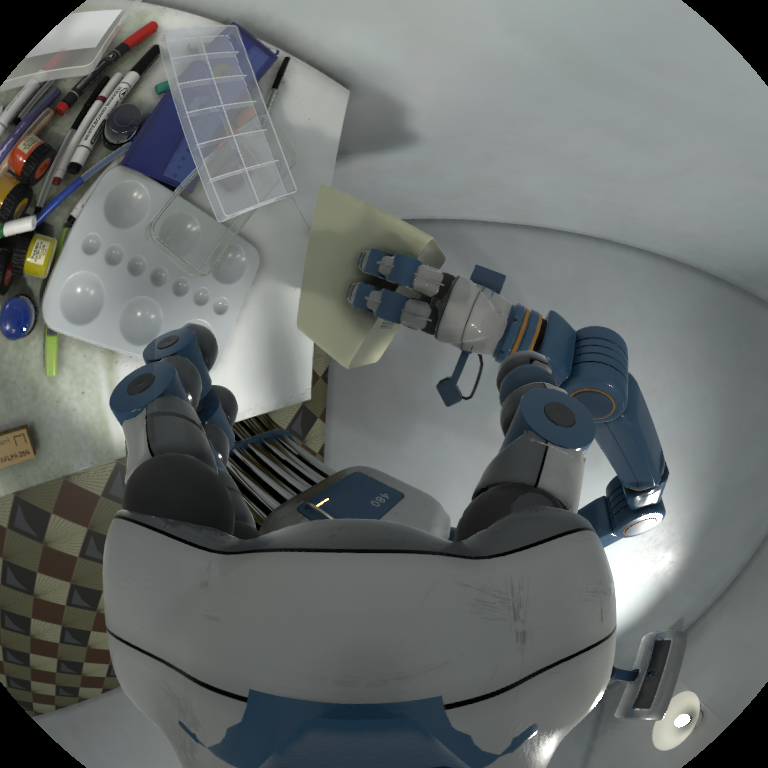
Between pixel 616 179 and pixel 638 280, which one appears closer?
pixel 616 179

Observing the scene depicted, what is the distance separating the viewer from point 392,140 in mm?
475

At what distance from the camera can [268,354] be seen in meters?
0.362

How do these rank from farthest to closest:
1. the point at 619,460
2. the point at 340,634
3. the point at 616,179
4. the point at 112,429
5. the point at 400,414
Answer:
the point at 400,414
the point at 616,179
the point at 619,460
the point at 112,429
the point at 340,634

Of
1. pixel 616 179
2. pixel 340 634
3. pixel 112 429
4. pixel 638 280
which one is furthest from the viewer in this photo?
pixel 638 280

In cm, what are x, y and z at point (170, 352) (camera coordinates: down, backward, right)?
(-1.0, -7.6, -6.8)

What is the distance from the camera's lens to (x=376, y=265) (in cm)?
22.3

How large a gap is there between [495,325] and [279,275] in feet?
0.877

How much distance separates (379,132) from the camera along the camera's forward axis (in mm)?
444

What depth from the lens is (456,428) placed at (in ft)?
4.009

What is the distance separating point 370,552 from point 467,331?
21.1 centimetres

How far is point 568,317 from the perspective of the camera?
2.889ft

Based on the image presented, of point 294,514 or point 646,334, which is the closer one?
point 294,514

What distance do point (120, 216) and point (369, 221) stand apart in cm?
23.9

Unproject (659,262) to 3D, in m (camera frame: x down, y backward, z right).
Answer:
(-0.421, -0.629, 0.954)

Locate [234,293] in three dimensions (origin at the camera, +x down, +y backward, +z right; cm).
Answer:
(-10.0, -28.5, -16.5)

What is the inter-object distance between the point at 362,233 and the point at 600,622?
11.35 inches

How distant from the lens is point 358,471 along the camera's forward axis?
628 mm

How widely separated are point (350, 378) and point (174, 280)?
129.3 cm

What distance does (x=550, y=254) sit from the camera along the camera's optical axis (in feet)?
2.842

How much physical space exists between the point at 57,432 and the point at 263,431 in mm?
624

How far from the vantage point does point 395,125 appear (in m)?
0.411
